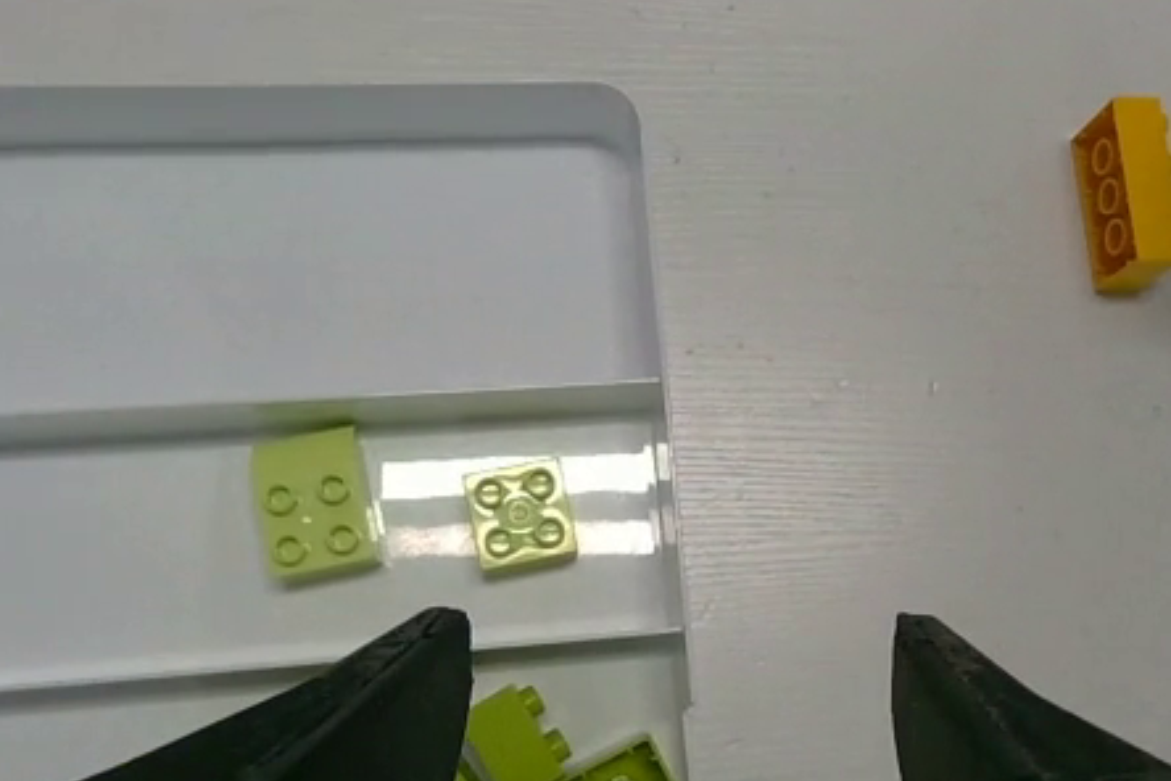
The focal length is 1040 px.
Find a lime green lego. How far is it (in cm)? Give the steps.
Pixel: (307, 476)
Edges: (299, 435), (326, 572)
Size in the image = √((326 - 299)² + (572 - 435)²) = 140 px
True size ≈ 4.5 cm
Distance from the camera = focal length × true size / size in the image = 1040 × 4.5 / 140 = 33.4 cm
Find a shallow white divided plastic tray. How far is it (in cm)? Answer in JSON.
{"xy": [149, 283], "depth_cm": 34.3}
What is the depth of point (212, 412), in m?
0.33
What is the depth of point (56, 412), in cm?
33.0
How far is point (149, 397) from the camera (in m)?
0.34
